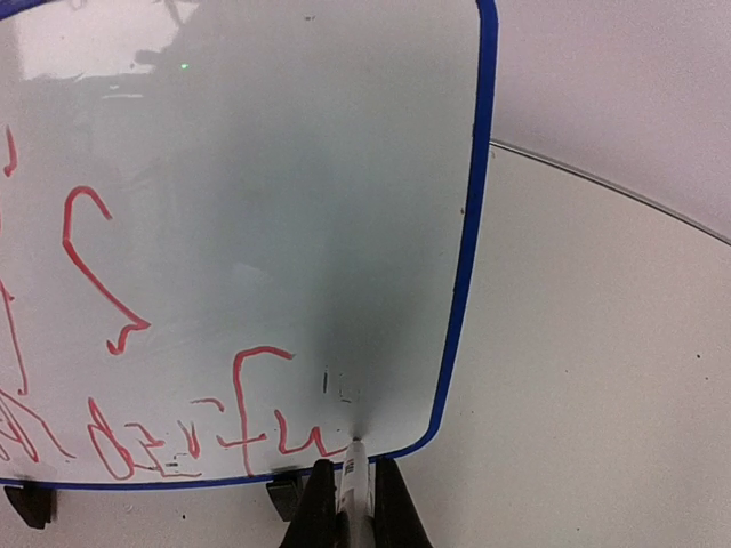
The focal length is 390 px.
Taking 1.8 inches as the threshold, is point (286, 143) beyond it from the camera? Yes
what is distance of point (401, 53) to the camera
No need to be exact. About 4 inches
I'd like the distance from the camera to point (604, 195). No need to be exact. About 14 inches
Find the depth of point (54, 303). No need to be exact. About 4 inches
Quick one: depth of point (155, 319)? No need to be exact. About 5 inches
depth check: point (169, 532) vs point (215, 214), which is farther Point (169, 532)
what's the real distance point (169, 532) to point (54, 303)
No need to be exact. About 6 inches
